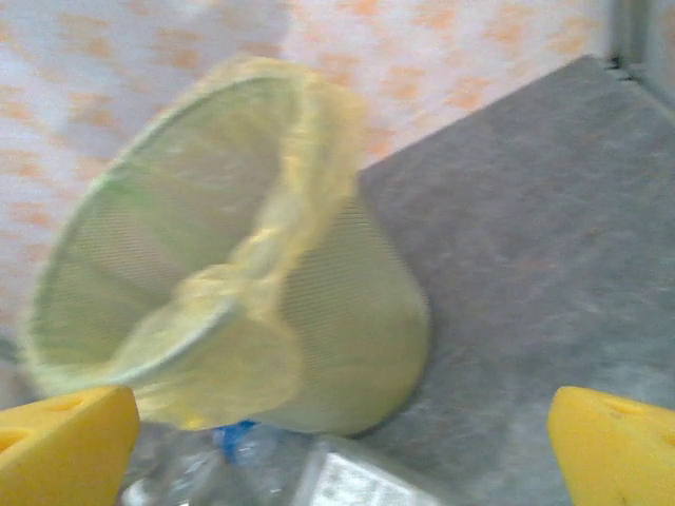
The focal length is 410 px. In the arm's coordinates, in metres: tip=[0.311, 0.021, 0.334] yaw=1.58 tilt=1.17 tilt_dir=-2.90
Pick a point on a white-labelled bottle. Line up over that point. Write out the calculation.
White-labelled bottle: pixel (369, 480)
Spot straight below the gripper: below the image
Gap right in the image: about -0.122 m
Gap up in the image: about 0.027 m
Image right, in the arm's axes = (cos(yaw), sin(yaw)) = (cos(1.58), sin(1.58)) = (-0.009, 1.000)
Image up, in the arm's axes = (-sin(yaw), cos(yaw)) = (-1.000, -0.009)
Move = gap right * image right + gap up * image up = -0.122 * (-0.009, 1.000) + 0.027 * (-1.000, -0.009) = (-0.026, -0.122) m
New position = tip + move = (0.311, 0.021) + (-0.026, -0.122) = (0.285, -0.101) m
Length of the move = sqrt((-0.026)^2 + (-0.122)^2) = 0.125 m
Lined up already (within 0.02 m)? 0.125 >= 0.02, so no
